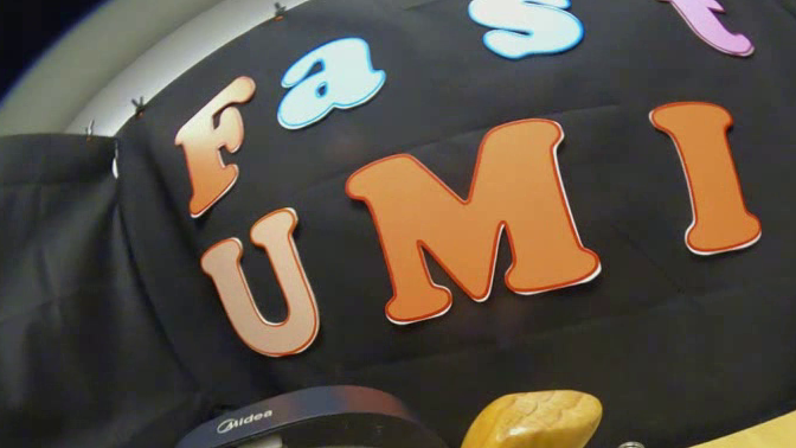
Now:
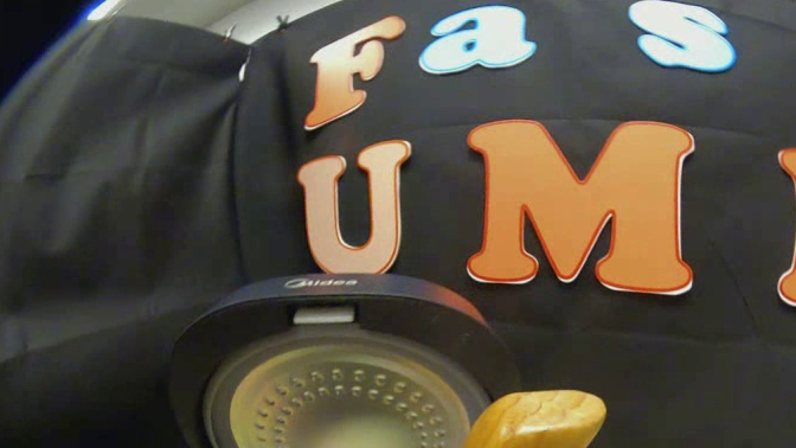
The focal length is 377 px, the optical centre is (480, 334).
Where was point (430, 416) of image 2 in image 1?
out of view
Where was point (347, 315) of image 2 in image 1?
[276, 443]
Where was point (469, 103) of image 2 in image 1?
[337, 151]
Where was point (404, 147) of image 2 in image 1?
[289, 214]
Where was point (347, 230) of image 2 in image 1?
[266, 309]
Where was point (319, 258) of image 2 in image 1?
[250, 343]
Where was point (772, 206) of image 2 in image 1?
[656, 168]
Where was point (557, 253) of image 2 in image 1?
[464, 276]
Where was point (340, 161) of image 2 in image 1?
[235, 243]
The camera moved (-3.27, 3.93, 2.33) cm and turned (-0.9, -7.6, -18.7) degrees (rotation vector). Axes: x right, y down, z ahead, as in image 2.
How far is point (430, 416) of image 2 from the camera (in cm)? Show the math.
Same point in image 1: out of view, so can't triangulate
Estimated depth ≈ 22.9 cm
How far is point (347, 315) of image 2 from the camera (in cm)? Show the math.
Same point in image 1: (276, 443)
Lens distortion: too large to triangulate
Estimated depth ≈ 16.5 cm
